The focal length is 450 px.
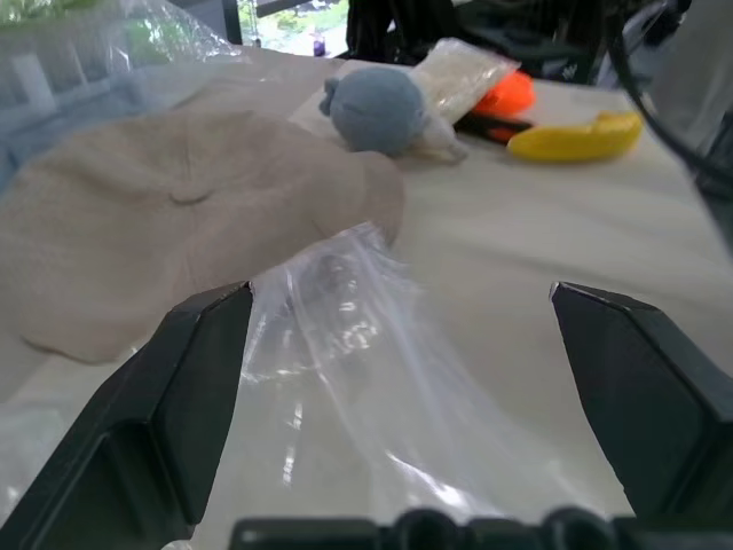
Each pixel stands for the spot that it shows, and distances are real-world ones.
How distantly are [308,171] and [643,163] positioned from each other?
0.316 meters

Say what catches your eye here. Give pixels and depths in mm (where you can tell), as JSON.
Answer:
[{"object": "cap", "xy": [172, 218], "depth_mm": 267}, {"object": "bag", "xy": [355, 344]}, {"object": "blue-grey plush", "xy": [372, 109], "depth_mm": 370}]

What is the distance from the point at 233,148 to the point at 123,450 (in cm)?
27.3

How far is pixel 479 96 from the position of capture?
433 mm

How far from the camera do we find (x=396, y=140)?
0.380 meters

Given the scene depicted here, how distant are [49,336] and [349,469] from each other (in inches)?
6.18

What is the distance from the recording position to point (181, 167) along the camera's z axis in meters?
0.292

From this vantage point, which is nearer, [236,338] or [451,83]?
[236,338]

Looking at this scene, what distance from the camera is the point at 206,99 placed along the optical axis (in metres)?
0.466

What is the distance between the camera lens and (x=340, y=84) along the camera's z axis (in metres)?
0.390

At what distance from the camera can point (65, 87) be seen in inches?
13.88

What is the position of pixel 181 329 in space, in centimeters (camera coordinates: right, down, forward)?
(-2.9, 0.8, 7.2)

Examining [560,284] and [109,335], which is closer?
[560,284]

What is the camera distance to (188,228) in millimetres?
259

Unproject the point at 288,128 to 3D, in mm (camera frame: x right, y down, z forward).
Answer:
(-53, -102, 313)

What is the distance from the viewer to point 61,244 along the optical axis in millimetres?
246

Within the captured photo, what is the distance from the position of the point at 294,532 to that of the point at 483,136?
1.427ft

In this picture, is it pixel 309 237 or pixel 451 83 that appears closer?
pixel 309 237
